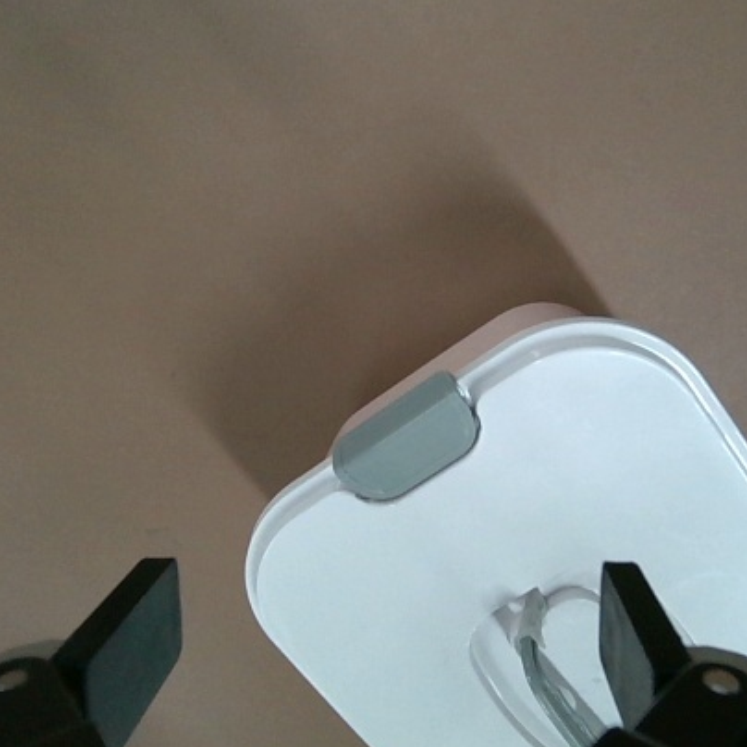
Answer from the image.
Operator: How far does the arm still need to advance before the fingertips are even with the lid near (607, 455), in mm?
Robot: 143
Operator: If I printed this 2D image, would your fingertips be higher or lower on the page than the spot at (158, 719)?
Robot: Higher.
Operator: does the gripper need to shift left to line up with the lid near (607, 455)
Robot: Nope.
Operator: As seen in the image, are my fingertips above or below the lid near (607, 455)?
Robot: Below.
